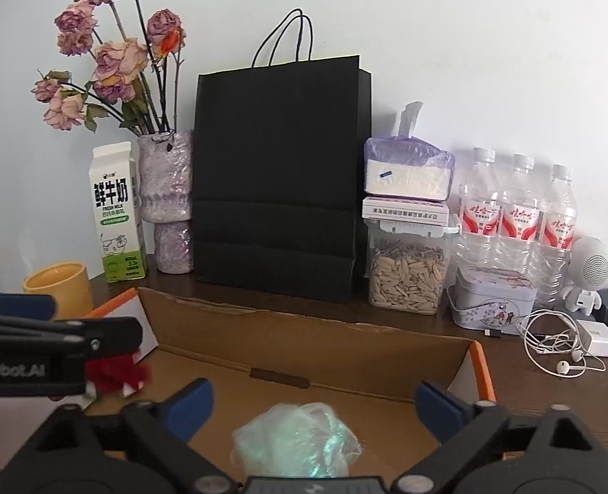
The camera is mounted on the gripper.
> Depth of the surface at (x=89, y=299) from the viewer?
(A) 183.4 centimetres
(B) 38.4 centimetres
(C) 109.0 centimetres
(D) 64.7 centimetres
B
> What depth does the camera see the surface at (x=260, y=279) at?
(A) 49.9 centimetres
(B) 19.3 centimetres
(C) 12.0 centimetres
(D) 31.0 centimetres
A
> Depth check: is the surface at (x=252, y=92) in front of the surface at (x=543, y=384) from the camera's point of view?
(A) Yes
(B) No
B
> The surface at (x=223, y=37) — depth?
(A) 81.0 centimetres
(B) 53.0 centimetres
B
